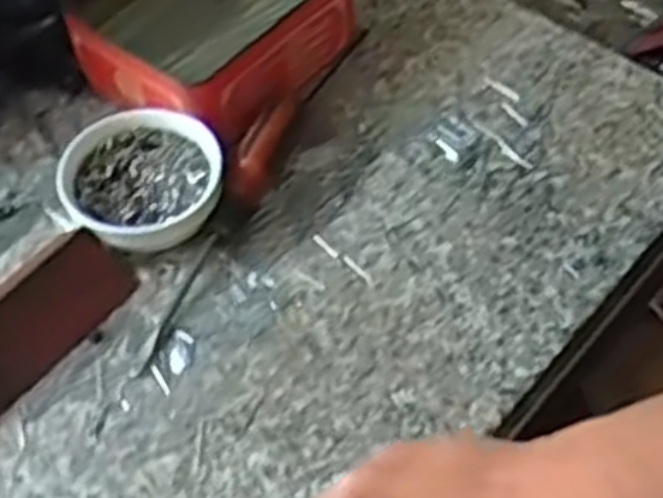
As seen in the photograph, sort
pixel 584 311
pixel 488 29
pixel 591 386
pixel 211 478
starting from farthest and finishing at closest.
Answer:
pixel 591 386
pixel 488 29
pixel 584 311
pixel 211 478

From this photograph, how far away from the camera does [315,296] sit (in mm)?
444

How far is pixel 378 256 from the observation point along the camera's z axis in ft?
1.50

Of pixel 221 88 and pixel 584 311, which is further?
pixel 221 88

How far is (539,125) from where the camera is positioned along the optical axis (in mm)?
503

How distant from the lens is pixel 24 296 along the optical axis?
16.93 inches

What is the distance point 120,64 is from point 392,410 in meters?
0.22

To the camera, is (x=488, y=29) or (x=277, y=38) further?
(x=488, y=29)

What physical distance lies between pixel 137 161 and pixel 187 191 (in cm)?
3.4

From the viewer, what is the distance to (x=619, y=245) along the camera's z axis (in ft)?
1.49

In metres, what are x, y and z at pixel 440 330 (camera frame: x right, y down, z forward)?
(0.047, 0.035, 0.431)

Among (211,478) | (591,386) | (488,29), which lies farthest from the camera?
(591,386)

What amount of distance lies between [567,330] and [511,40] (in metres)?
0.19

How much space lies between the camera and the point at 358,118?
511 millimetres

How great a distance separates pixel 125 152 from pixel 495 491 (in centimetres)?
27.7

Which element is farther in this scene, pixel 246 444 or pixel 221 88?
pixel 221 88

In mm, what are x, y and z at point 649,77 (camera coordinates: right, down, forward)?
(166, -90, 520)

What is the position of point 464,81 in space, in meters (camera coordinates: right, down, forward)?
(0.070, -0.088, 0.527)

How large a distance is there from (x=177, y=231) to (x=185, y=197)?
16mm

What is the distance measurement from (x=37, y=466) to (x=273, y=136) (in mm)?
183

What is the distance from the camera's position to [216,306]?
0.44 metres

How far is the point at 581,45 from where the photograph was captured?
53.9cm

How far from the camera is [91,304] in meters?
0.44
